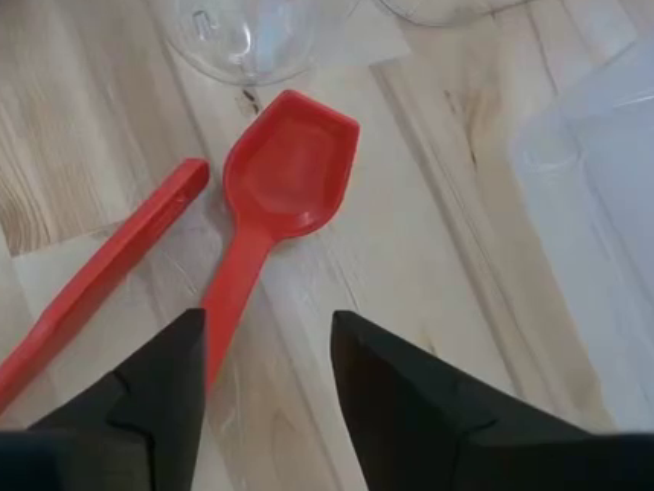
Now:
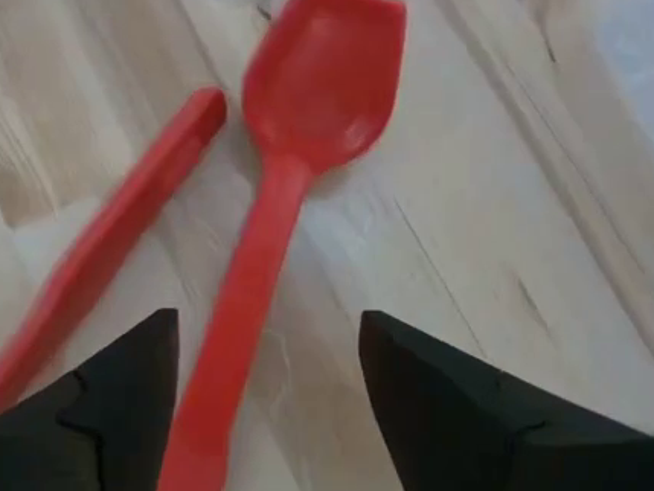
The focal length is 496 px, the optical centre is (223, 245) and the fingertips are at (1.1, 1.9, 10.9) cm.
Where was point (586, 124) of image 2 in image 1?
[493, 217]
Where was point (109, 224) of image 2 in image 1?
[107, 261]
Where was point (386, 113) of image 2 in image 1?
[336, 203]
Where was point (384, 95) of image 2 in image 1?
[336, 189]
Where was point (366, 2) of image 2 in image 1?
[327, 118]
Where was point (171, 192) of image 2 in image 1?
[156, 239]
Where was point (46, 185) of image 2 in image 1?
[47, 220]
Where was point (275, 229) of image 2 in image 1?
[238, 282]
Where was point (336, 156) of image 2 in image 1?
[293, 229]
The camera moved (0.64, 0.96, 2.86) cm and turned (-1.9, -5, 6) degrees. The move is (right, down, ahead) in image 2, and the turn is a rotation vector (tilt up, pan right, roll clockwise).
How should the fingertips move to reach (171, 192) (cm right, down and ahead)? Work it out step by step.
Same point in image 1: (156, 239)
Lens distortion: small
With the camera's turn undone = (156, 239) rotated by (1.9, 5, -6) degrees = (198, 227)
Parallax in y = 227 - 192 = 35 px
Pixels from centre = 227 - 245 = -18 px
Depth = (focal length · move down - pixels from centre · move ahead) / parallax = (496 · 0.96 - (-18) · 2.86) / 35 = (476.16 - (-51.48)) / 35 = 527.64 / 35 = 15.1 cm
Right of the camera = (x - centre x) · depth / focal length = (171 - 223) · 15.1 / 496 = -1.6 cm
Down from the camera = (y - centre y) · depth / focal length = (192 - 245) · 15.1 / 496 = -1.6 cm
Offset = (right, down, depth) - fingertips = (-1.6, -1.6, 15.1) - (1.1, 1.9, 10.9) = (-2.7, -3.5, 4.2) cm
If I closed now, would that point be between the fingertips? no
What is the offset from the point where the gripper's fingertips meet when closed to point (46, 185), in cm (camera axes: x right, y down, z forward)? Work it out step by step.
Same point in image 1: (47, 220)
Lens distortion: small
With the camera's turn undone = (47, 220) rotated by (1.9, 5, -6) degrees = (92, 220)
Parallax in x = 92 - 46 = 46 px
Pixels from centre = 92 - 223 = -131 px
Depth = (focal length · move right - pixels from centre · move ahead) / parallax = (496 · 0.64 - (-131) · 2.86) / 46 = (317.44 - (-374.66)) / 46 = 692.1 / 46 = 15.0 cm
Right of the camera = (x - centre x) · depth / focal length = (46 - 223) · 15.0 / 496 = -5.4 cm
Down from the camera = (y - centre y) · depth / focal length = (185 - 245) · 15.0 / 496 = -1.8 cm
Offset = (right, down, depth) - fingertips = (-5.4, -1.8, 15.0) - (1.1, 1.9, 10.9) = (-6.5, -3.7, 4.1) cm
If I closed now, would that point be between the fingertips? no
